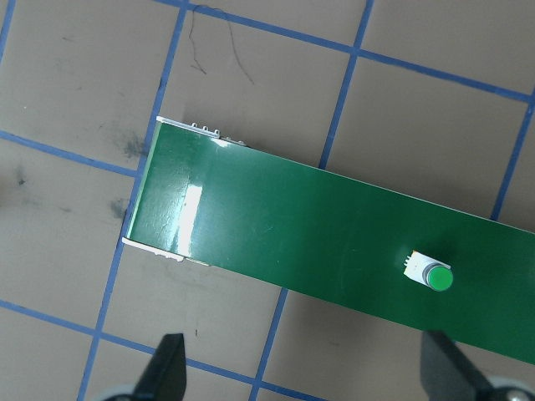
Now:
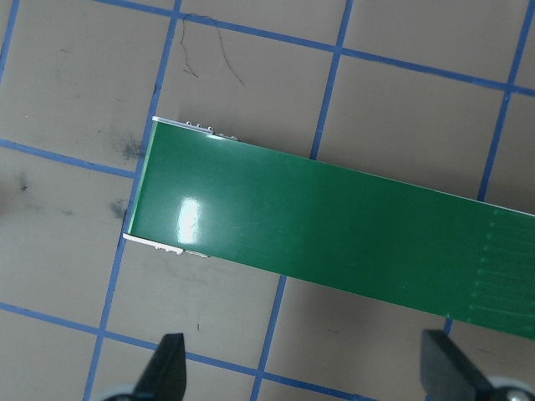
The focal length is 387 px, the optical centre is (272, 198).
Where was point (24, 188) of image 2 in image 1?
[22, 182]
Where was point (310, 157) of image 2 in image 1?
[318, 165]
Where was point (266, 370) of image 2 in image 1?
[264, 379]
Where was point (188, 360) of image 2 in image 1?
[186, 363]
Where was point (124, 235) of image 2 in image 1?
[124, 239]
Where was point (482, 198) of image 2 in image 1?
[496, 216]
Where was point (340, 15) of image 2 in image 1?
[359, 14]
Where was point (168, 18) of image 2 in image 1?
[177, 9]
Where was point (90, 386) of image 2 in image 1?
[85, 386]
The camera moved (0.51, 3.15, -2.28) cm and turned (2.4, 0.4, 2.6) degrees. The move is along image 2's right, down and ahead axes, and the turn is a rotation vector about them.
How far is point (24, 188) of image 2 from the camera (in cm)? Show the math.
Match in image 1: (22, 182)
Lens distortion: small
With the camera's turn undone = (22, 182) rotated by (-2.4, -0.4, -2.6) degrees = (18, 210)
Shift in y = 210 − 188 = 22 px
Pixels from centre = 210 − 198 = 12 px
Depth = (focal length × move down − pixels from centre × move ahead) ÷ shift = (387 × 3.15 − 12 × (-2.28)) ÷ 22 = (1219.05 − (-27.36)) ÷ 22 = 1246.41 ÷ 22 = 56.7 cm
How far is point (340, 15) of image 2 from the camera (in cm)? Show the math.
Match in image 1: (359, 14)
Lens distortion: small
With the camera's turn undone = (359, 14) rotated by (-2.4, -0.4, -2.6) degrees = (347, 30)
Shift in y = 30 − 15 = 15 px
Pixels from centre = 30 − 198 = -168 px
Depth = (focal length × move down − pixels from centre × move ahead) ÷ shift = (387 × 3.15 − (-168) × (-2.28)) ÷ 15 = (1219.05 − 383.04) ÷ 15 = 836.01 ÷ 15 = 55.7 cm
